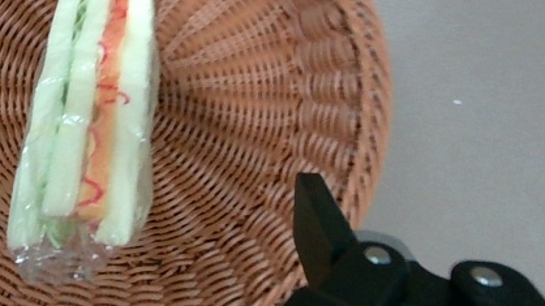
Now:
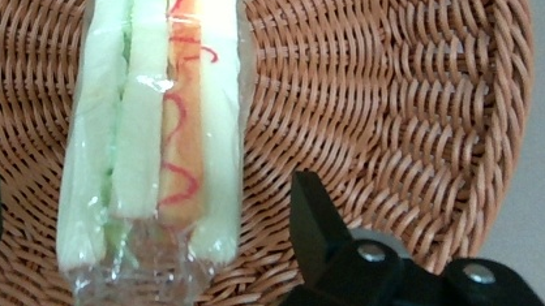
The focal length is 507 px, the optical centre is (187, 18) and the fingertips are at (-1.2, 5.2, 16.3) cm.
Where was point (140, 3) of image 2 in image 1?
[77, 59]
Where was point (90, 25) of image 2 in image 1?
[41, 76]
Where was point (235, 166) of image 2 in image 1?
[133, 179]
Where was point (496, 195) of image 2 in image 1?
[365, 195]
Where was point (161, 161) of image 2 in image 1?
[81, 176]
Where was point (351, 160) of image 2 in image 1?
[268, 167]
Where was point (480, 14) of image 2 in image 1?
[350, 55]
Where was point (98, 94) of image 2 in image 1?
[40, 129]
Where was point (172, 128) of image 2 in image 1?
[90, 153]
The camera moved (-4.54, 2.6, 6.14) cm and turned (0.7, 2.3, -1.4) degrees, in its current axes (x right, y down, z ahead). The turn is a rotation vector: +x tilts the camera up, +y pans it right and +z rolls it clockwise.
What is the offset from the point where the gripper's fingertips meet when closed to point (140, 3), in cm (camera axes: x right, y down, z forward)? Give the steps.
Match in image 1: (77, 59)
Lens distortion: small
With the camera's turn undone = (77, 59) rotated by (-0.7, -2.3, 1.4) degrees = (54, 63)
Disparity in x = 54 − 140 = -86 px
Pixels from centre = 54 − 187 = -133 px
Depth = (focal length × move right − pixels from centre × move ahead) / disparity = (507 × (-4.54) − (-133) × 6.14) / (-86) = (-2301.78 − (-816.62)) / (-86) = -1485.16 / (-86) = 17.3 cm
Right of the camera = (x − centre x) × depth / focal length = (140 − 187) × 17.3 / 507 = -1.6 cm
Down from the camera = (y − centre y) × depth / focal length = (3 − 18) × 17.3 / 507 = -0.5 cm
Offset = (right, down, depth) − fingertips = (-1.6, -0.5, 17.3) − (-1.2, 5.2, 16.3) = (-0.4, -5.7, 1.0) cm
Between the fingers? no
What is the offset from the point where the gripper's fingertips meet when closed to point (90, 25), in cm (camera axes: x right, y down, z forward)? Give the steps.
Match in image 1: (41, 76)
Lens distortion: small
With the camera's turn undone = (41, 76) rotated by (-0.7, -2.3, 1.4) degrees = (17, 79)
Disparity in x = 17 − 90 = -73 px
Pixels from centre = 17 − 187 = -170 px
Depth = (focal length × move right − pixels from centre × move ahead) / disparity = (507 × (-4.54) − (-170) × 6.14) / (-73) = (-2301.78 − (-1043.8)) / (-73) = -1257.98 / (-73) = 17.2 cm
Right of the camera = (x − centre x) × depth / focal length = (90 − 187) × 17.2 / 507 = -3.3 cm
Down from the camera = (y − centre y) × depth / focal length = (25 − 18) × 17.2 / 507 = 0.2 cm
Offset = (right, down, depth) − fingertips = (-3.3, 0.2, 17.2) − (-1.2, 5.2, 16.3) = (-2.1, -5.0, 0.9) cm
Between the fingers? no
